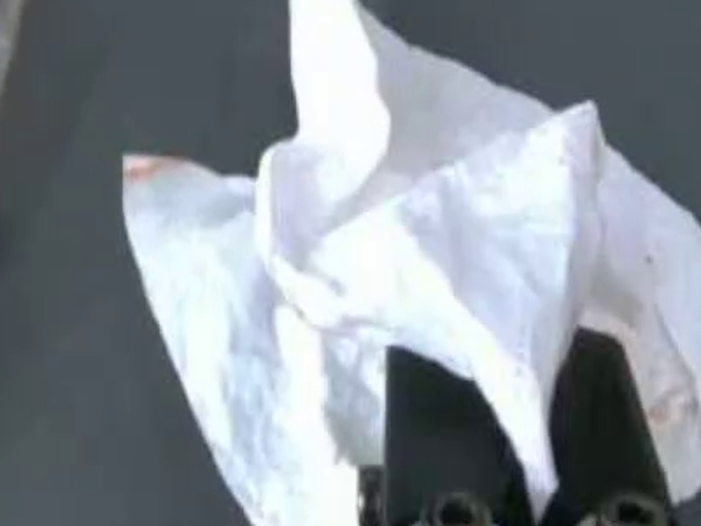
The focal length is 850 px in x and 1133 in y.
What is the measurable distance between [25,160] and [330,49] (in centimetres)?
6.4

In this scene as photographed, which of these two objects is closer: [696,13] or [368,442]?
[368,442]

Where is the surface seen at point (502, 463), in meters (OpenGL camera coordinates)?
(0.019, -0.019, -0.104)

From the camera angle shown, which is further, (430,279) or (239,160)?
(239,160)

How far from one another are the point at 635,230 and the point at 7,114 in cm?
12.0

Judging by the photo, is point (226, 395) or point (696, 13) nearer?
point (226, 395)

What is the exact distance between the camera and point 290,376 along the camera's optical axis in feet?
0.432

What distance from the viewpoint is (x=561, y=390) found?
0.114 meters

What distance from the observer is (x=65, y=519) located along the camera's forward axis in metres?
0.139

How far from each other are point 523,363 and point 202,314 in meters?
0.054

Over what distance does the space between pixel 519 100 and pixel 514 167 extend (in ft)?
0.089

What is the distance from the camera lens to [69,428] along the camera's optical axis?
14.5 centimetres

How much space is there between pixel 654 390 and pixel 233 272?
0.068 m

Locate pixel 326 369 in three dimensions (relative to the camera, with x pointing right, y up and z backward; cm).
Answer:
(-0.3, -1.2, -13.0)

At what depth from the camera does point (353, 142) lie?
0.455 feet

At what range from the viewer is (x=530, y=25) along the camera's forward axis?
17.6cm

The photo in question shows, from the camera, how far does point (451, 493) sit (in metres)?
0.095

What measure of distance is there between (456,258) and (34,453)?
0.248 ft

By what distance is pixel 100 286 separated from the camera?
15.6 cm

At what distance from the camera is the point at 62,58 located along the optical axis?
0.177 m

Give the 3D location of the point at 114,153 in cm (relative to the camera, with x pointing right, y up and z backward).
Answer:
(-4.5, 1.5, -16.7)
